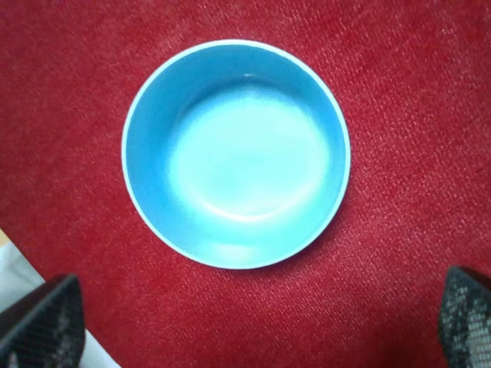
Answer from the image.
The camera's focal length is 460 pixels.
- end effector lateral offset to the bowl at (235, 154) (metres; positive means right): -0.01
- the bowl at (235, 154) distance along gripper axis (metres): 0.17
